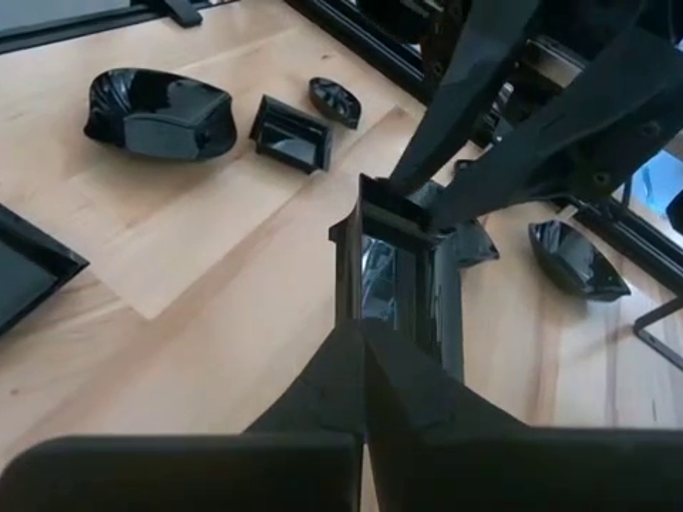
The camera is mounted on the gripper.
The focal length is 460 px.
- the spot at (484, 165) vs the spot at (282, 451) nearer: spot at (282, 451)
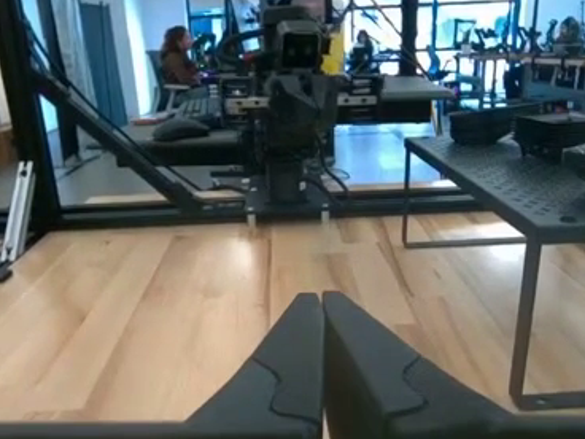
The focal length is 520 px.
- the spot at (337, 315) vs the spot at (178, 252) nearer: spot at (337, 315)
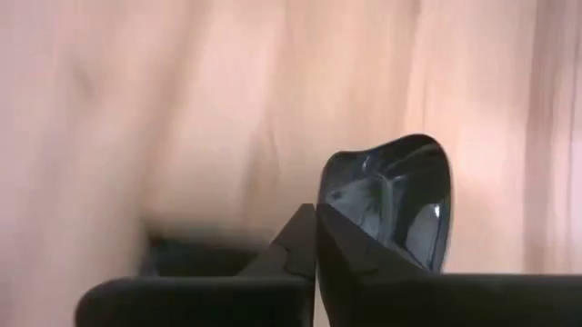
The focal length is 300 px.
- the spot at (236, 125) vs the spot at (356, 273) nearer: spot at (356, 273)
